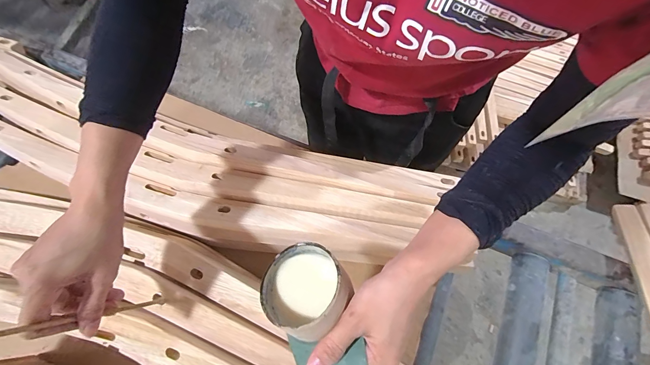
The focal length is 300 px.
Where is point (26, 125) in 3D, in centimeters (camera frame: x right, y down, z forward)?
(-52.5, -9.9, 52.4)

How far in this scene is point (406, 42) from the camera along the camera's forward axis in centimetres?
23.8

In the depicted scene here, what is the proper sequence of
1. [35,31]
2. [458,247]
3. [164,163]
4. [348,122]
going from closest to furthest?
[458,247] < [164,163] < [348,122] < [35,31]

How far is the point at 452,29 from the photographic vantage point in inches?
8.23

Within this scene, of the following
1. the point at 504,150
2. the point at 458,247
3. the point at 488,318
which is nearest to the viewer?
the point at 458,247

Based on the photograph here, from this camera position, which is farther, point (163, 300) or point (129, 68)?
point (163, 300)

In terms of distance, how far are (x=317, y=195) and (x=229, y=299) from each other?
0.608ft

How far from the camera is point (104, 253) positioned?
11.37 inches

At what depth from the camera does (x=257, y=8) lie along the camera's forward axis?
1763mm

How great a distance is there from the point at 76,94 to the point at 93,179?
1.363 ft

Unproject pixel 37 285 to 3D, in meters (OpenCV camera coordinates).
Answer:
(-0.249, 0.090, 0.257)

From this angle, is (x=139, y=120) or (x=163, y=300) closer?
(x=139, y=120)

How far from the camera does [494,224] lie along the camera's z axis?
28.3cm

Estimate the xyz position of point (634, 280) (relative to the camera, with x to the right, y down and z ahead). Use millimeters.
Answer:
(517, 165, 520)

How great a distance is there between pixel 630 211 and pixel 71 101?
103.5cm

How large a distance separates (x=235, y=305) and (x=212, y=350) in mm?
55

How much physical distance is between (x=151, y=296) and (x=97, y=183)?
7.52 inches

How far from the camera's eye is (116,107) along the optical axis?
298mm

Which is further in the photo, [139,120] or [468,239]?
[139,120]

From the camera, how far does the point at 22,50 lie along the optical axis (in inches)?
27.51

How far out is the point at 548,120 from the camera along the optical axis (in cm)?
29.8

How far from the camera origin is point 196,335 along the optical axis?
37.5 cm

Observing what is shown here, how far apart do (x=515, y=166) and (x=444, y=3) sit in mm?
173
